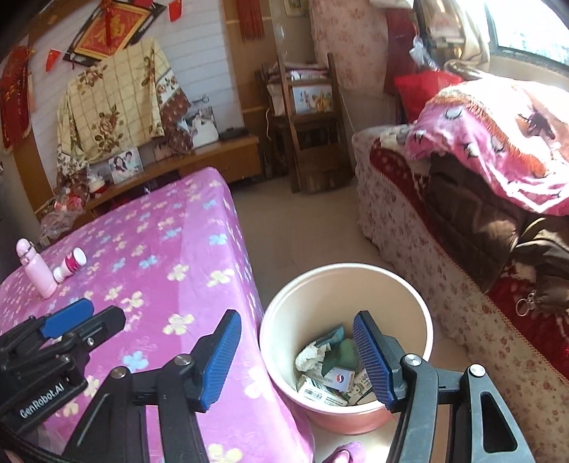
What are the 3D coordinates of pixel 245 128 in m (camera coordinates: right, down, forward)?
(-0.293, -0.767, 1.602)

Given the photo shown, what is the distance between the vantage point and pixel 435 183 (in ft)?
1.450

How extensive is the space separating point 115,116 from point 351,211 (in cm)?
170.7

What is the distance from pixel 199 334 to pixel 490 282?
20.80 inches

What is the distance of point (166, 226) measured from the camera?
0.497 m

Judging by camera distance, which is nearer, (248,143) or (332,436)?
(332,436)

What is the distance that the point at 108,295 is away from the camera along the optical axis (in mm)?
329

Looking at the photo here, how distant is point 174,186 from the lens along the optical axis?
0.736m

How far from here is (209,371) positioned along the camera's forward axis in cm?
6.9

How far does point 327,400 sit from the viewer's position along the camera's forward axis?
365 millimetres

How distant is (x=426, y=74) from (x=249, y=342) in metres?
1.017

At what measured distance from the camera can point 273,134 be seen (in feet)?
5.412

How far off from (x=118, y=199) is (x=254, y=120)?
1149 mm

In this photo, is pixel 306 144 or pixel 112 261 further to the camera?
pixel 306 144

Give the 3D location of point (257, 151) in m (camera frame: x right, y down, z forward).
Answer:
(-0.178, -0.533, 1.482)

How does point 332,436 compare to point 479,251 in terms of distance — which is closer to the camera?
point 479,251

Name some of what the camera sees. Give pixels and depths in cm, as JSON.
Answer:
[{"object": "cream bin", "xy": [276, 326], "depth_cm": 36.9}]

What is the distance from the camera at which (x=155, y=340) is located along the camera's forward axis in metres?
0.242
